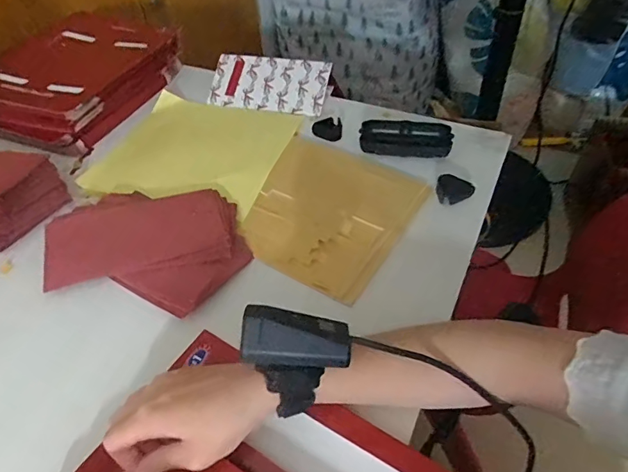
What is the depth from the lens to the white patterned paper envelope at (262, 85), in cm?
69.0
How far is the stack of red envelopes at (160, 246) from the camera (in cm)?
48.4
